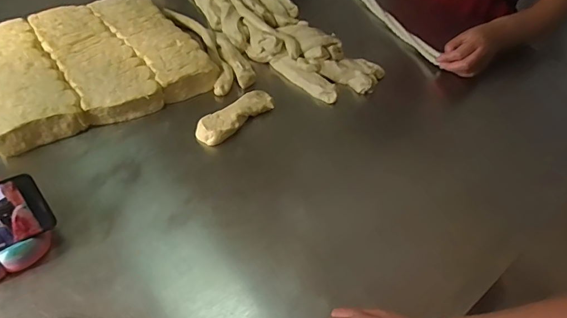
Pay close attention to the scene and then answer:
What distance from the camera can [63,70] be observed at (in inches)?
26.66

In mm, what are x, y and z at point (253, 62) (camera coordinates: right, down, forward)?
(-60, -189, 818)

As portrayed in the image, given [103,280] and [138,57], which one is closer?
[103,280]

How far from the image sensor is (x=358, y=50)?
0.995 meters

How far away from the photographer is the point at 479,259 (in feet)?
4.438

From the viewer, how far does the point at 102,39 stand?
73.3 cm

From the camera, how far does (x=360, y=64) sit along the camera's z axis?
0.780 meters

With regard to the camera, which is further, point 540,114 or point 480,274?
point 480,274

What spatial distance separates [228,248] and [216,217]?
54 millimetres

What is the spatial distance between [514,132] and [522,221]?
0.973 feet

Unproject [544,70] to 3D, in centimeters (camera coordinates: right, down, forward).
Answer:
(66.9, -22.6, 104.1)

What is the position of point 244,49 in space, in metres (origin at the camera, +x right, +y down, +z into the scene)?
(-0.075, -0.211, 0.803)

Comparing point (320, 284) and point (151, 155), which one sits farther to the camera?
point (151, 155)

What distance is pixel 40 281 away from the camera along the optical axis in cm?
49.5

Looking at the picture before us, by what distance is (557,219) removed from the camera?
4.073 feet

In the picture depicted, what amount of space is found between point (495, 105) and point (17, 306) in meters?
1.243

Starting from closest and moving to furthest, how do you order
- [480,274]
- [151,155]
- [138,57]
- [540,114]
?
[151,155] → [138,57] → [540,114] → [480,274]

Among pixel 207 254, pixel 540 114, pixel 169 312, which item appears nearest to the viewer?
pixel 169 312

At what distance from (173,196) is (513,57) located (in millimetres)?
969

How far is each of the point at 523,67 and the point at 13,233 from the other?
116.8 centimetres

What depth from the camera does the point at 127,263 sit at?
20.23 inches

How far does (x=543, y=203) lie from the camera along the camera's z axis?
124.8cm

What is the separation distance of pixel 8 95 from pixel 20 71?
52mm
